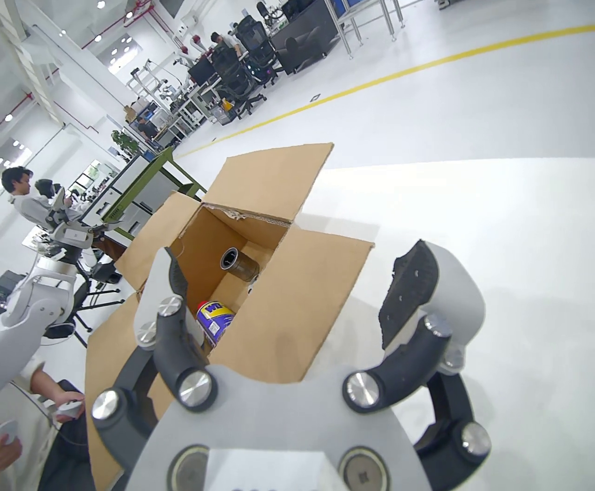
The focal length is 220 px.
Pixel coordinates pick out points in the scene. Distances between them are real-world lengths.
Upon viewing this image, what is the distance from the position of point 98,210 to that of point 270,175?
1.92m

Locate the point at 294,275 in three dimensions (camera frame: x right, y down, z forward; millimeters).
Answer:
(8, 38, 226)

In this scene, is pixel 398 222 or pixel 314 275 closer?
pixel 314 275

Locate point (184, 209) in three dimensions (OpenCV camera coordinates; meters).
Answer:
(-0.233, -0.067, 0.513)

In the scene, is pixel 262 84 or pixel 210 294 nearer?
pixel 210 294

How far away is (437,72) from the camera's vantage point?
1488 mm

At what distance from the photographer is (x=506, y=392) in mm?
191

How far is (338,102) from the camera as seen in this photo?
2.17m

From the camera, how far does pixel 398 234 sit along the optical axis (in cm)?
35.0

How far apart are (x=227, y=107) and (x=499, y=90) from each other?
167.79 inches

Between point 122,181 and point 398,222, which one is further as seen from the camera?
point 122,181

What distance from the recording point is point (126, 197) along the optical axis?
59.13 inches

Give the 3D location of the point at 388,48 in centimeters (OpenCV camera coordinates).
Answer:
(110.5, -202.0, 220.4)

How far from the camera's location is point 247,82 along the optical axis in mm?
4073

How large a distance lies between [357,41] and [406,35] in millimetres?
1034

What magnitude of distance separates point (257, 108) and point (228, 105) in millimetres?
649

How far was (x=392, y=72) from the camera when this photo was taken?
6.155 feet

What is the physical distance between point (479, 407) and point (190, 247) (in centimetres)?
52.6

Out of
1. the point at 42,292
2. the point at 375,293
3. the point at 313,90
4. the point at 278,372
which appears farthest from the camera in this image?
the point at 313,90

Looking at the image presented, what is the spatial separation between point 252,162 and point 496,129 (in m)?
1.29

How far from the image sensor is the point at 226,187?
0.44m

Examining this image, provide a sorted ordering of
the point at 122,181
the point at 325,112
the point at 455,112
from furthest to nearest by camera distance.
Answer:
the point at 325,112, the point at 122,181, the point at 455,112

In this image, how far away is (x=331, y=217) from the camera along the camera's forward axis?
1.512 feet
